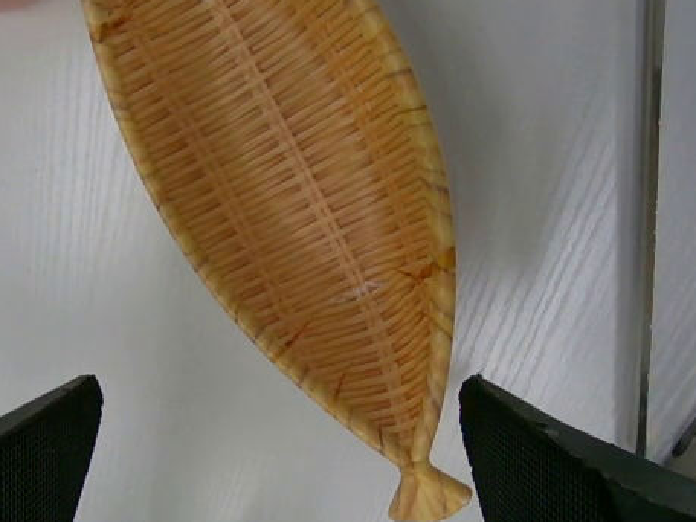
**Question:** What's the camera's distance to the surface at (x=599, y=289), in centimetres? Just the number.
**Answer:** 23.4

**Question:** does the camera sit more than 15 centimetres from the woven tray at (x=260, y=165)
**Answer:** yep

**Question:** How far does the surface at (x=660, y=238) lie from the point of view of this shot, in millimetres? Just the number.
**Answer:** 226

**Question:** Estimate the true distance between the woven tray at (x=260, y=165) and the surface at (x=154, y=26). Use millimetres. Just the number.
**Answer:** 64

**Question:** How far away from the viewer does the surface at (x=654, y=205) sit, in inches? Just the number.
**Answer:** 8.8

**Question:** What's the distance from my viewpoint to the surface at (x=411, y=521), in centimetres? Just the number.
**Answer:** 21.2

